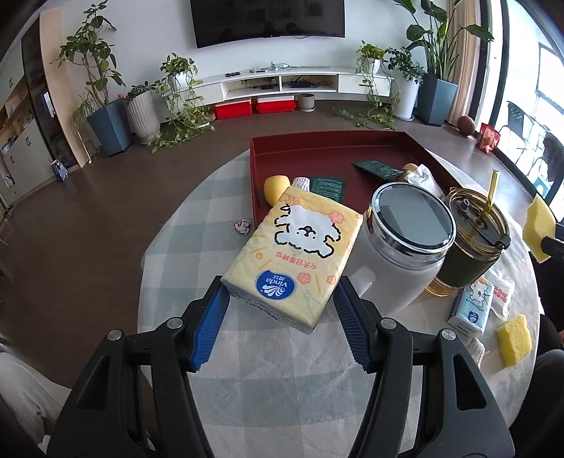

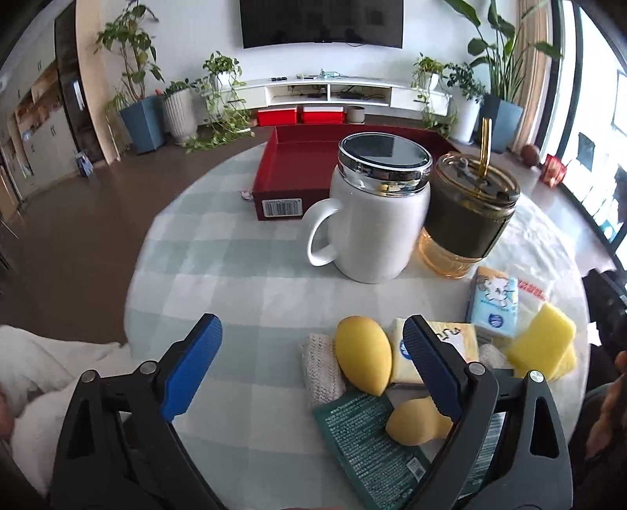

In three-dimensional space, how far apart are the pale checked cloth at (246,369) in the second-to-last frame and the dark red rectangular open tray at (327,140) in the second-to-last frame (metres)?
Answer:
0.41
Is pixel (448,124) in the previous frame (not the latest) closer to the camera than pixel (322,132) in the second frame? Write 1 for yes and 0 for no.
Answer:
0
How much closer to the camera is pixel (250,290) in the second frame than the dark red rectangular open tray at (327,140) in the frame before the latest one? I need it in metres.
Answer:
0.22
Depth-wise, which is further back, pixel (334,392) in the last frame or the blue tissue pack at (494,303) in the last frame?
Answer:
blue tissue pack at (494,303) in the last frame
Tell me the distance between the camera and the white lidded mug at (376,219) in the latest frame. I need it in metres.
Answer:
0.16
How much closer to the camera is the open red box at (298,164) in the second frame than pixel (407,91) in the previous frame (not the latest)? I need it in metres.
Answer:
1.10
